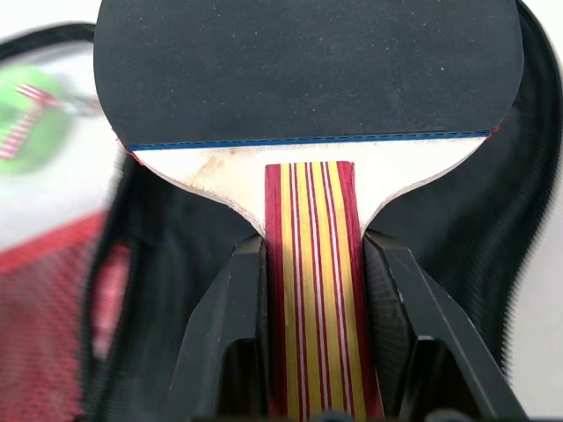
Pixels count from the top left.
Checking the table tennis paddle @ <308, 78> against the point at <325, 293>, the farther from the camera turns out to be the table tennis paddle @ <308, 78>.
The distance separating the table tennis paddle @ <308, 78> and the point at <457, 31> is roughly 2 inches.
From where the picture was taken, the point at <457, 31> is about 5 inches away.
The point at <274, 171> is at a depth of 4 inches.
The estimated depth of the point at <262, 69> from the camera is 4 inches.
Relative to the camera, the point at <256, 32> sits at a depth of 5 inches.
